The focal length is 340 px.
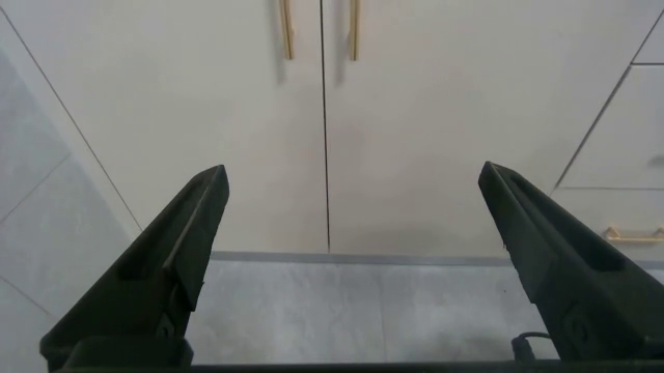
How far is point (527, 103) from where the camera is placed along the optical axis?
479mm

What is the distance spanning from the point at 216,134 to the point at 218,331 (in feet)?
1.506

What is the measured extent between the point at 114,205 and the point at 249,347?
40.2 centimetres

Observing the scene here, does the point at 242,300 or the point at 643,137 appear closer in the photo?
the point at 643,137

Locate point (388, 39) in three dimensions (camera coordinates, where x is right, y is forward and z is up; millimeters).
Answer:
(71, 423, 188)

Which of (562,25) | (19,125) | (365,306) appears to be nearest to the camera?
(562,25)

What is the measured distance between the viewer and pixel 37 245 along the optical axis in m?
0.524

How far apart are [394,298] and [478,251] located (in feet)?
0.718

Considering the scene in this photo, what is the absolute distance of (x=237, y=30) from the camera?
42.4cm

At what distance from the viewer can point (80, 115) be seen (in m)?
0.525

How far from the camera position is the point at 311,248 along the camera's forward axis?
2.387 feet

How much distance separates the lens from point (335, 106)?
49.1 centimetres

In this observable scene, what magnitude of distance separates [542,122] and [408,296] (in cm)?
47.6

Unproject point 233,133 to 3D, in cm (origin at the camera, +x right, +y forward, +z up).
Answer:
(-15.3, 53.2, 9.1)

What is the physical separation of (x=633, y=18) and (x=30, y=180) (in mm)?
837

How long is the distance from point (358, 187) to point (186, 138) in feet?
0.971

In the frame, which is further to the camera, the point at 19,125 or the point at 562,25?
the point at 19,125

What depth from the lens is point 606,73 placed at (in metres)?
0.447

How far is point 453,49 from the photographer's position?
0.430 meters

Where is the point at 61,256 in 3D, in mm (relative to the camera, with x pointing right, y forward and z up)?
(-454, 568, -110)

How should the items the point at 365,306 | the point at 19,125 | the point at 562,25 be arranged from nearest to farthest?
the point at 562,25, the point at 19,125, the point at 365,306

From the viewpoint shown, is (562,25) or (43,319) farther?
(43,319)

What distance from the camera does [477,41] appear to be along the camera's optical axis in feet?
1.387
